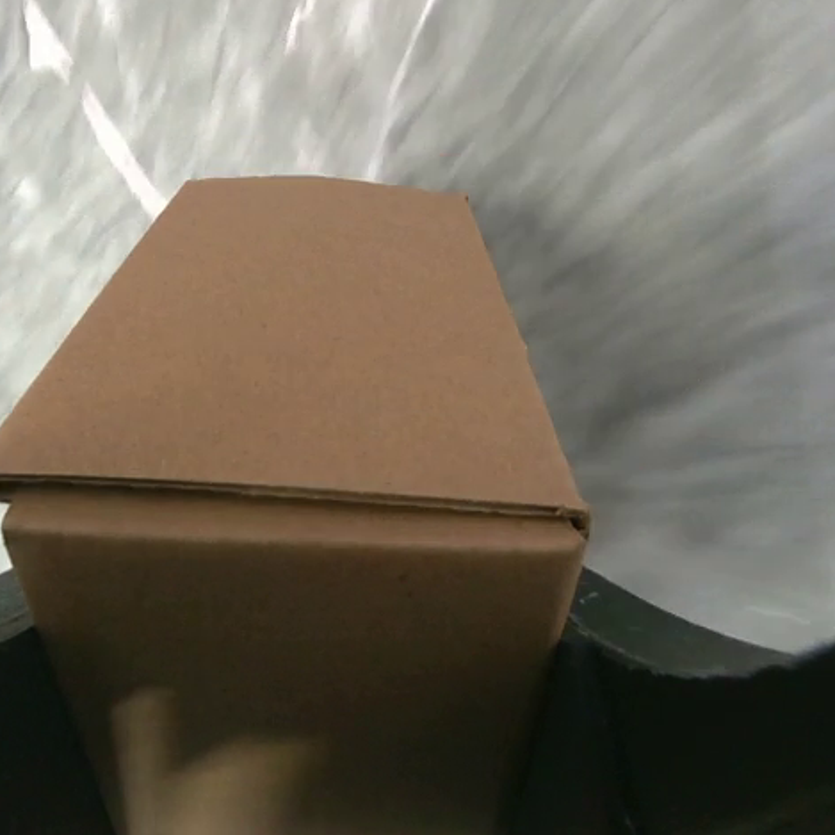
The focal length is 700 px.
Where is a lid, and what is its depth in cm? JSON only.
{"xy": [301, 333], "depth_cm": 8.8}
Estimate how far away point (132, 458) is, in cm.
6.8
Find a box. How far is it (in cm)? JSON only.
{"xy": [296, 520], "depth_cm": 6.6}
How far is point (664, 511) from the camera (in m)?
0.195
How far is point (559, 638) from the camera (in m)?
0.075
